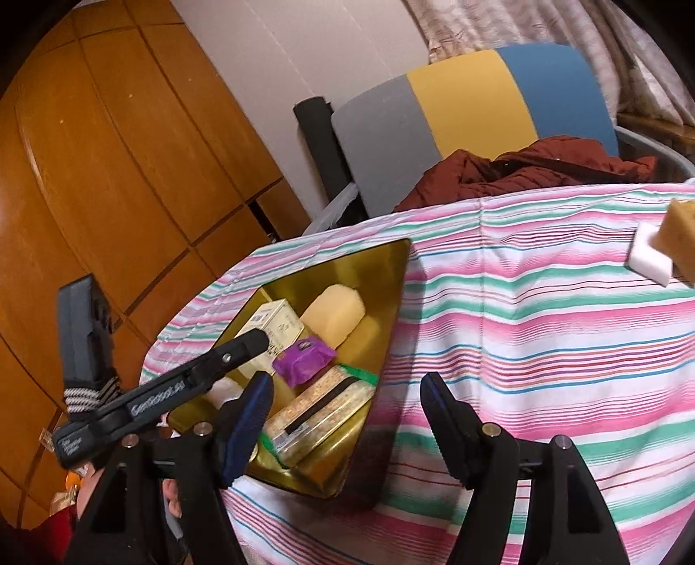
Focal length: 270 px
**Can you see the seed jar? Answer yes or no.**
no

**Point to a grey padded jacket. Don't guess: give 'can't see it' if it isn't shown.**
can't see it

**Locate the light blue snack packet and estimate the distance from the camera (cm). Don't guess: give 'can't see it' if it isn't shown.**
can't see it

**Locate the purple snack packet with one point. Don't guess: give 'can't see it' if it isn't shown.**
(306,358)

